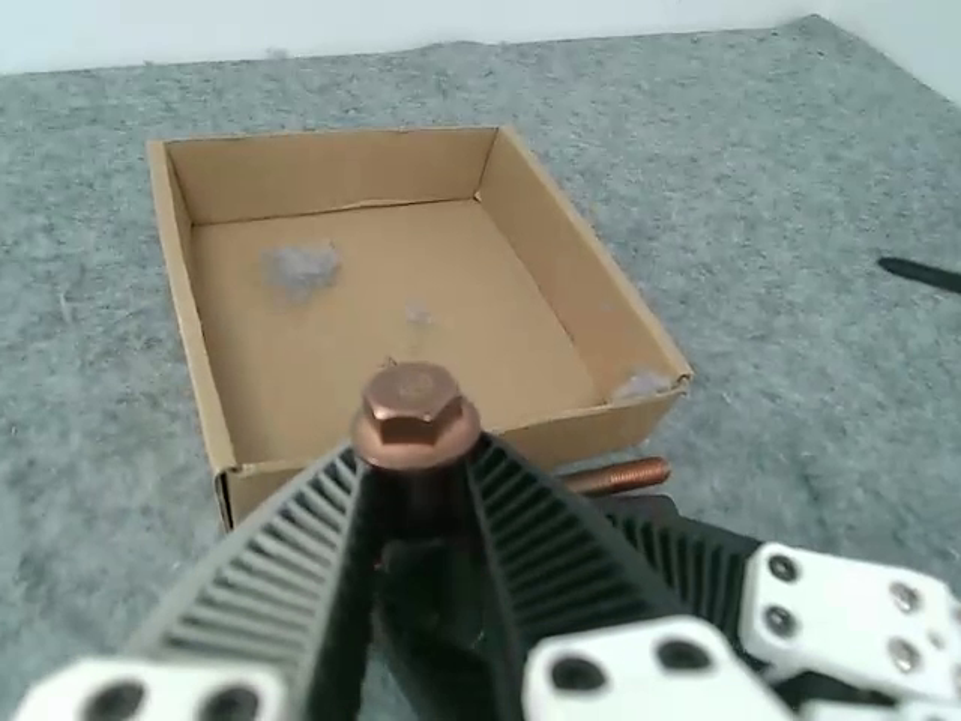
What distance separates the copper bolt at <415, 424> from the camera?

Around 102 mm

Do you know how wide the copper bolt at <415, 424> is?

Around 20 mm

